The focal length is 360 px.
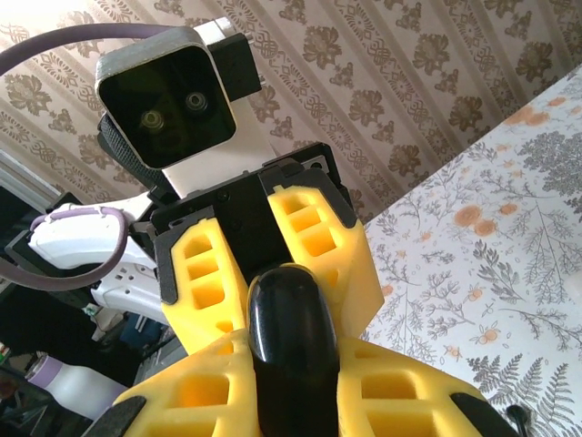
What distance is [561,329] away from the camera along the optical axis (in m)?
0.347

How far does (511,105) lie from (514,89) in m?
0.029

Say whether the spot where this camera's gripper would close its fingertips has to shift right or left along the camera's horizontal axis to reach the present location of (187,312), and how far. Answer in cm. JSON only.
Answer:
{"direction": "left", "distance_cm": 3.4}

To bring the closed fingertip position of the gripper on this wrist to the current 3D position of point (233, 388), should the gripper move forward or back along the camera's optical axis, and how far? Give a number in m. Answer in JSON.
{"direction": "back", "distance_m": 0.027}

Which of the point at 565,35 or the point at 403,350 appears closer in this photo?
the point at 403,350

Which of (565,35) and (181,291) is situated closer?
(181,291)

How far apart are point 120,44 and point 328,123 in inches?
14.73

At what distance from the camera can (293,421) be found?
67 millimetres

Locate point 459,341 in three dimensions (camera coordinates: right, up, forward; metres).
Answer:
(0.192, -0.143, 0.408)

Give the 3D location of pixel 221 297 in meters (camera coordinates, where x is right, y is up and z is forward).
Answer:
(-0.024, -0.026, 0.117)

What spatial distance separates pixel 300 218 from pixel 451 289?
0.402 metres

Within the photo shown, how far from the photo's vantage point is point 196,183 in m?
0.171

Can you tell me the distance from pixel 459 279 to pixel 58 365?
0.694 meters

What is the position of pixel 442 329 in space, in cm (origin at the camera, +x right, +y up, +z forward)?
(18.2, -13.6, 43.2)

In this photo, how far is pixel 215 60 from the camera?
13.9 centimetres

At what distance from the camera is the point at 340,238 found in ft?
0.380

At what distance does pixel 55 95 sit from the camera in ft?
1.959

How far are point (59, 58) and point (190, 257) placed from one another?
622 mm

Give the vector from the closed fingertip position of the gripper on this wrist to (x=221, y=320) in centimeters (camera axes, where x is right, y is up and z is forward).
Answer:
(-2.3, 0.6, 1.2)

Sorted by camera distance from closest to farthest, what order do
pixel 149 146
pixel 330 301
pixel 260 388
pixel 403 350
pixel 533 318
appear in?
pixel 260 388 → pixel 330 301 → pixel 149 146 → pixel 533 318 → pixel 403 350

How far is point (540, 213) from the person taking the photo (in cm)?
44.6

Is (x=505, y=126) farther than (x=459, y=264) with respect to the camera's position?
Yes

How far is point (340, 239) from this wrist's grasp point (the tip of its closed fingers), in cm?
3.9

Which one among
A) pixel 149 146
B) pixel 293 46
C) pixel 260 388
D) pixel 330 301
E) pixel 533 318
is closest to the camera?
pixel 260 388

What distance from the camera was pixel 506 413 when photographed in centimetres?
32.8

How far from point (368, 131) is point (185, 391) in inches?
26.20

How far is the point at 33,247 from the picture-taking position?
0.386 m
